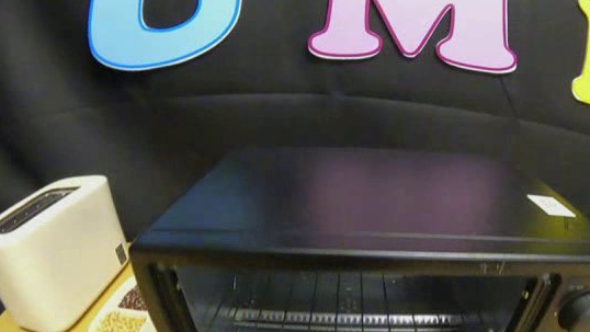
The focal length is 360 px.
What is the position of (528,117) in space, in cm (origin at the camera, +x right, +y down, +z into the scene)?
(42.4, -13.3, 57.6)

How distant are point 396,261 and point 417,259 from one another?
0.011 meters

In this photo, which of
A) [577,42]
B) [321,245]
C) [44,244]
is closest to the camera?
[321,245]

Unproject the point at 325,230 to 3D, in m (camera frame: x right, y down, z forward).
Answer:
(0.016, 0.040, 0.190)

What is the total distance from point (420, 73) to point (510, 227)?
447mm

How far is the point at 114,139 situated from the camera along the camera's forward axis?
61.2 cm

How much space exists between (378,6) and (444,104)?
0.228 meters

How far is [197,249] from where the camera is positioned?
0.179m

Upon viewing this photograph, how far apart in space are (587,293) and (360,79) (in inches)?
19.48

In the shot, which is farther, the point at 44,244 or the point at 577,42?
the point at 577,42

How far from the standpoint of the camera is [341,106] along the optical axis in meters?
0.592

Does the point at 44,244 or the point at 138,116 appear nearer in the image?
the point at 44,244

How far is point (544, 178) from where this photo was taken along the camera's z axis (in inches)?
23.89

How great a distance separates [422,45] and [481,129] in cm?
20.4

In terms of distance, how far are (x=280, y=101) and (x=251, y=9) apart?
0.638 ft

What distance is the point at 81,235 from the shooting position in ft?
1.263

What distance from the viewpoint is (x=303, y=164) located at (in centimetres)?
32.0

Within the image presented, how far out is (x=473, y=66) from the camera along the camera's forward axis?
558 millimetres

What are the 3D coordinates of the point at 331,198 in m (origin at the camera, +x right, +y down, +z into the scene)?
(0.024, 0.025, 0.237)

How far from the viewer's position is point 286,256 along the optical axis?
170 millimetres

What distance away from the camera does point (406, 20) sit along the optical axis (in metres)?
0.543

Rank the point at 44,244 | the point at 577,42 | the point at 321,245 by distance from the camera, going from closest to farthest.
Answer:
the point at 321,245 < the point at 44,244 < the point at 577,42

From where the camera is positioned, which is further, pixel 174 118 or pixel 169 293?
pixel 174 118
